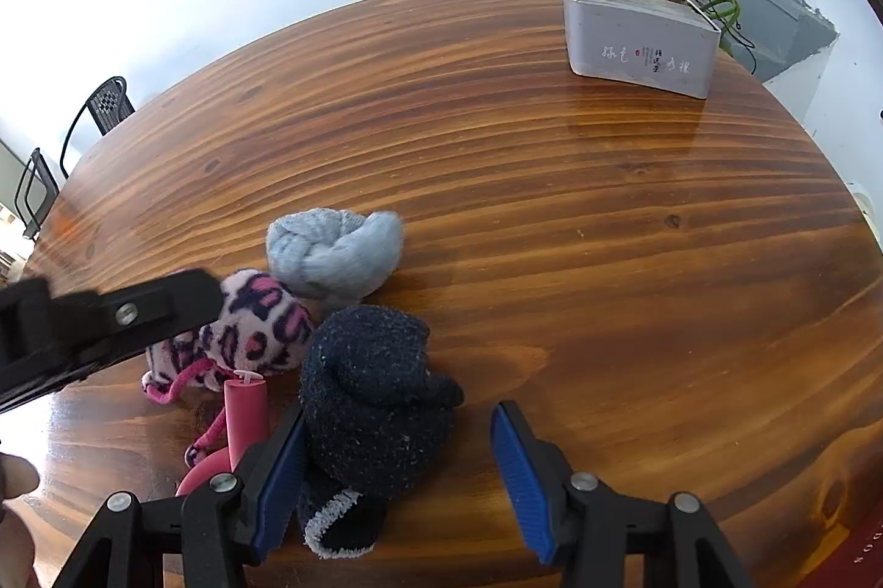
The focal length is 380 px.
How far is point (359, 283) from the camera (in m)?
0.135
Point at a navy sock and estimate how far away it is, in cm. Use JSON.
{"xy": [378, 397], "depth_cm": 10.1}
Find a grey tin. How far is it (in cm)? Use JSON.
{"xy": [638, 37], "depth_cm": 15.2}
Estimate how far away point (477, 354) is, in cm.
13.8
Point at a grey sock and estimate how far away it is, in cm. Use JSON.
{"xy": [333, 253], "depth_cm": 13.2}
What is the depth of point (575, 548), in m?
0.057
